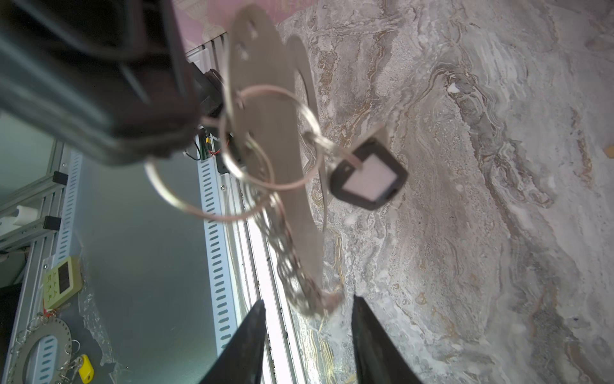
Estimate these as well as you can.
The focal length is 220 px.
camera-to-spot at pixel (x=454, y=327) distance:
28 centimetres.
foreground pick, the spot at pixel (x=519, y=337) vs the spot at pixel (x=92, y=316):
The spot at pixel (x=519, y=337).
further back: the spot at pixel (x=537, y=305) or the spot at pixel (x=126, y=204):
The spot at pixel (x=126, y=204).
nearer item, the spot at pixel (x=540, y=29) vs the spot at pixel (x=417, y=218):
The spot at pixel (x=417, y=218).
distance from the spot at pixel (x=92, y=316) to the spot at pixel (x=417, y=218):
61 centimetres.
